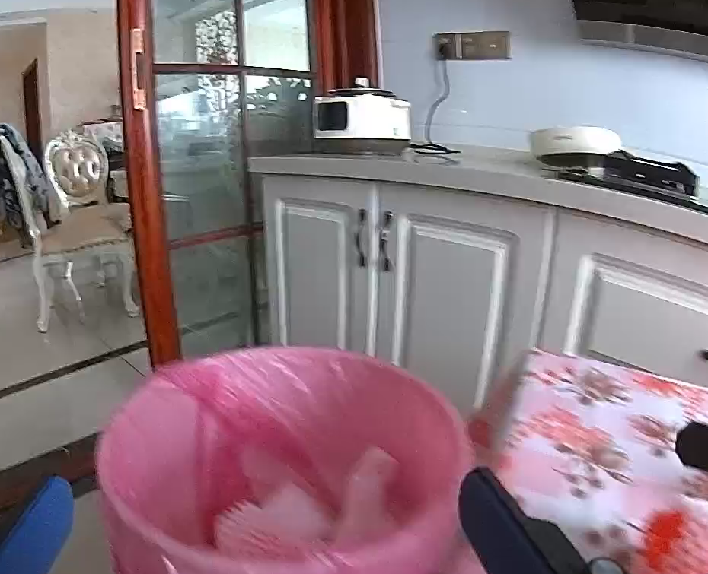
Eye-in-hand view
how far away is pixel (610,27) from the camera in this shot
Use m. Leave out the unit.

0.927

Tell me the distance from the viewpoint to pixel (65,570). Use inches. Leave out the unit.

30.1

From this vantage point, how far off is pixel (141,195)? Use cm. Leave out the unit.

108.5

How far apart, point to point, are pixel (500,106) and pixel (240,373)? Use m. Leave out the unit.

1.236

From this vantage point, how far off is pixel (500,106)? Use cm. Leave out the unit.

129.8

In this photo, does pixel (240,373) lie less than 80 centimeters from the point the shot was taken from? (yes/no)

yes

